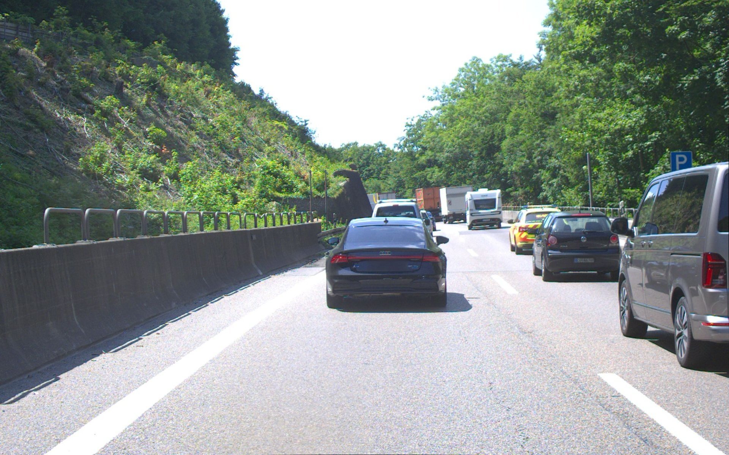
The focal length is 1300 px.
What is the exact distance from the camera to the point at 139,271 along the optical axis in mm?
17775

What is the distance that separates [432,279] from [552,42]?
182 ft

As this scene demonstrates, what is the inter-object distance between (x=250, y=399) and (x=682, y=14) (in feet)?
120

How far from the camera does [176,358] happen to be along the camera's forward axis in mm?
13739

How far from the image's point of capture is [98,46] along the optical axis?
248 ft

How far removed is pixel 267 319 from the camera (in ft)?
61.7

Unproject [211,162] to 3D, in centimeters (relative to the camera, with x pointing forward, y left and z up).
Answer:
(6688, 773, 312)

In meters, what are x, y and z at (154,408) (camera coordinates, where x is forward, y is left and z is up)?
(10.06, 1.61, -1.43)

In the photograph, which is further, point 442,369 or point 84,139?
point 84,139

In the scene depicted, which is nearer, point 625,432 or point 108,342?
point 625,432

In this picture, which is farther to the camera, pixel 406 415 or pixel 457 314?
pixel 457 314

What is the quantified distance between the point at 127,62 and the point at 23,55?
32.0 feet

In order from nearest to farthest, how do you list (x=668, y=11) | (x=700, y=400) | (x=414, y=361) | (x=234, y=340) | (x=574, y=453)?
(x=574, y=453) < (x=700, y=400) < (x=414, y=361) < (x=234, y=340) < (x=668, y=11)

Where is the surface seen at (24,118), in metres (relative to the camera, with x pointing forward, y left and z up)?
(54.48, 14.14, 4.37)

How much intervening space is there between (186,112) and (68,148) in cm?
1762

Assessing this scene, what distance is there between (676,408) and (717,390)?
1136 millimetres

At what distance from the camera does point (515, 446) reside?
8319 millimetres

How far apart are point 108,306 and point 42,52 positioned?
53.2 m

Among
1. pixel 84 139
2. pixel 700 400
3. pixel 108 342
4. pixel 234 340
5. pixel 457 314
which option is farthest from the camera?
pixel 84 139

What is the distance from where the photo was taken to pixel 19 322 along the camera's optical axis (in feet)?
39.2

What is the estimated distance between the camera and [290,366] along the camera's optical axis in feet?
42.6

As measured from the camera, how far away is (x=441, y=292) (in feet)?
62.6

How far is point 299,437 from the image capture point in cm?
875
